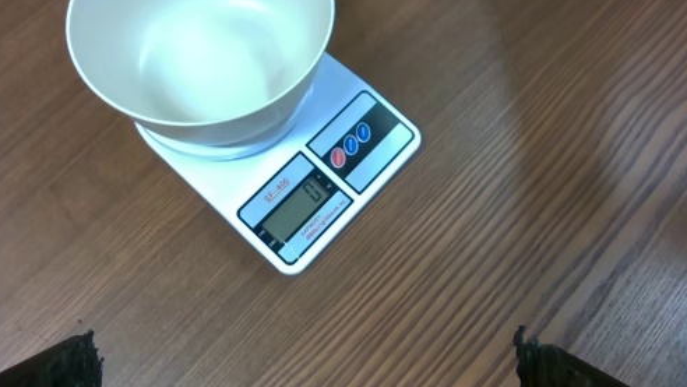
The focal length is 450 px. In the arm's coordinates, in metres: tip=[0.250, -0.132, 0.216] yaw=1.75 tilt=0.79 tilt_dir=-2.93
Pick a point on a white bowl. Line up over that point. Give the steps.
White bowl: at (198, 25)
Going straight down, the gripper lands at: (325, 361)
Gap right in the picture ≈ -0.100 m
Gap up in the picture ≈ 0.242 m
Picture right, in the arm's axes = (cos(yaw), sin(yaw)) = (cos(1.75), sin(1.75)) = (-0.178, 0.984)
Picture up, in the arm's axes = (-sin(yaw), cos(yaw)) = (-0.984, -0.178)
Move = gap right × picture right + gap up × picture up = -0.100 × (-0.178, 0.984) + 0.242 × (-0.984, -0.178) = (-0.220, -0.141) m
Target = tip + move = (0.250, -0.132) + (-0.220, -0.141) = (0.030, -0.273) m
Distance to move = √((-0.220)² + (-0.141)²) = 0.261 m
Lined up already (within 0.02 m)? 0.261 ≥ 0.02, so no
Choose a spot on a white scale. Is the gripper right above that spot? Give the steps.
White scale: at (288, 182)
Going straight down, the gripper lands at: (325, 361)
Gap right in the picture ≈ -0.029 m
Gap up in the picture ≈ 0.123 m
Picture right, in the arm's axes = (cos(yaw), sin(yaw)) = (cos(1.75), sin(1.75)) = (-0.178, 0.984)
Picture up, in the arm's axes = (-sin(yaw), cos(yaw)) = (-0.984, -0.178)
Move = gap right × picture right + gap up × picture up = -0.029 × (-0.178, 0.984) + 0.123 × (-0.984, -0.178) = (-0.116, -0.050) m
Target = tip + move = (0.250, -0.132) + (-0.116, -0.050) = (0.134, -0.182) m
Distance to move = √((-0.116)² + (-0.050)²) = 0.126 m
Lined up (within 0.02 m)? 0.126 ≥ 0.02, so no
